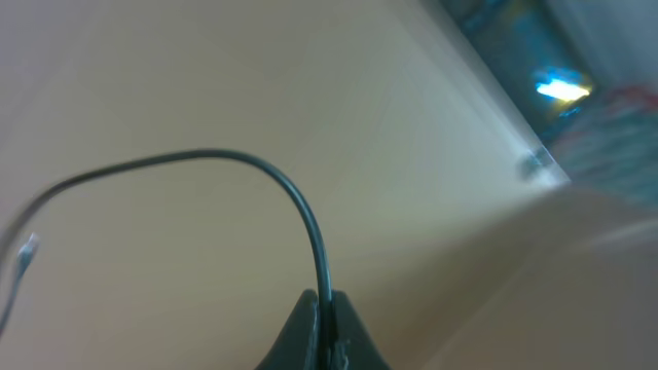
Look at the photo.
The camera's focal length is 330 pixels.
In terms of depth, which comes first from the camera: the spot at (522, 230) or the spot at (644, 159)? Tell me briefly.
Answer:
That would be the spot at (522, 230).
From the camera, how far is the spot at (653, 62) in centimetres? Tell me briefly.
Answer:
The depth is 222.4 cm.
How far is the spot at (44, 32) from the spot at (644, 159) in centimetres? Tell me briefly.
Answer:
It comes to 294.0 cm.
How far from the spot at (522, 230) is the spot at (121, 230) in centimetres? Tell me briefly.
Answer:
Around 69.0 cm.
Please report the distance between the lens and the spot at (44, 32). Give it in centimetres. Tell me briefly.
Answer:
Somewhere near 32.6 cm.
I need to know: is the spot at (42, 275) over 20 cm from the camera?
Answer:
yes
